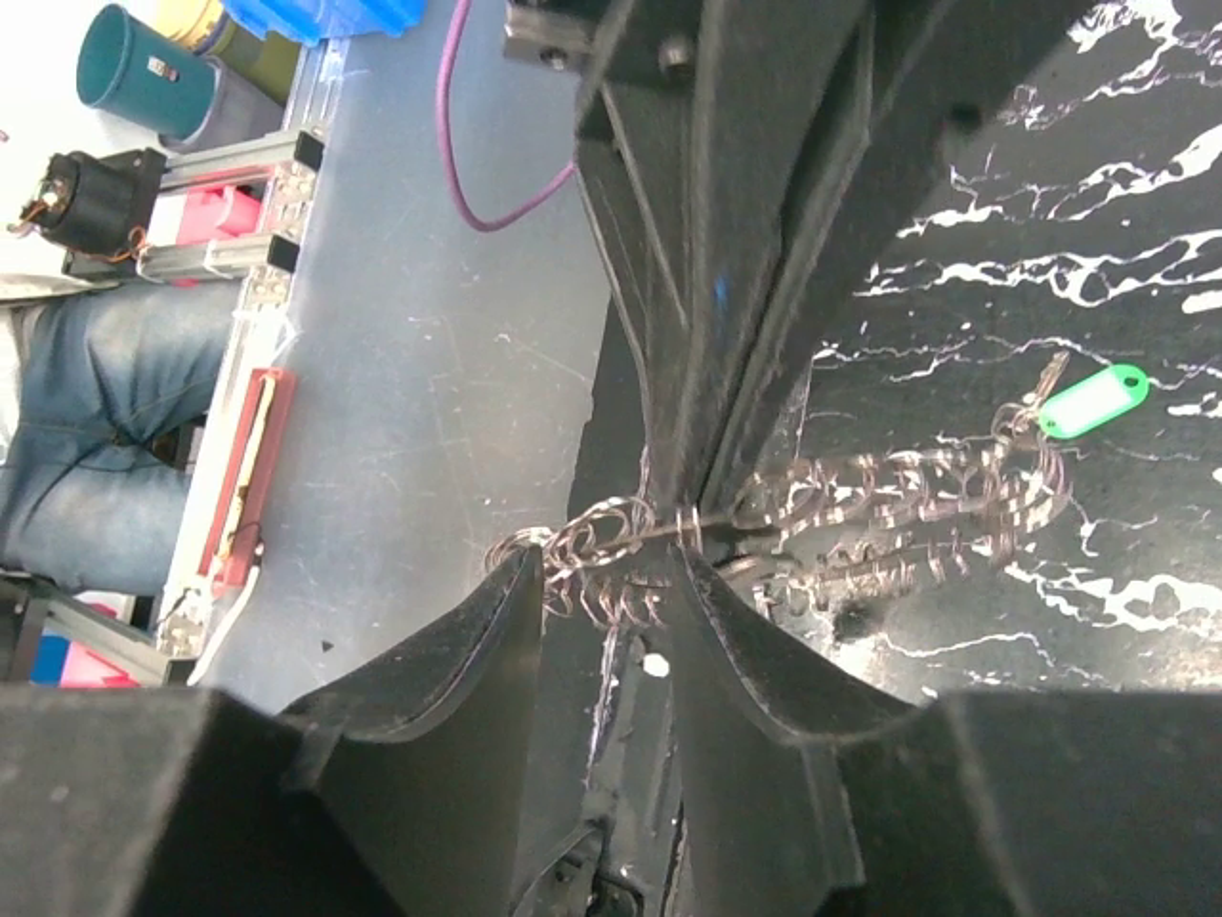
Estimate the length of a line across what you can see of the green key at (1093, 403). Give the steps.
Physical size ≈ 2.2 cm
Edges: (1082, 380), (1103, 421)
Size in the image = √((1103 - 1082)² + (421 - 380)²) = 46 px
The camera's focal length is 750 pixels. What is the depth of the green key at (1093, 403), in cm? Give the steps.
Distance from the camera = focal length × physical size / size in the image = 750 × 2.2 / 46 = 35.9 cm
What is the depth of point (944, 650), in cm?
37.8
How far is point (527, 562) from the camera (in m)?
0.132
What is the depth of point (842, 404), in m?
0.428
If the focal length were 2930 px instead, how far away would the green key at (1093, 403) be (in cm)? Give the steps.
Distance from the camera = focal length × physical size / size in the image = 2930 × 2.2 / 46 = 140.1 cm
